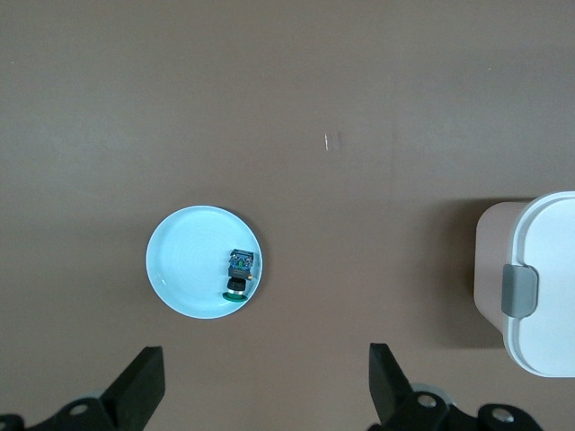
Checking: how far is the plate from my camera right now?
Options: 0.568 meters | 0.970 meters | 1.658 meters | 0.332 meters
0.568 meters
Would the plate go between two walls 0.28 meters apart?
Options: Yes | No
Yes
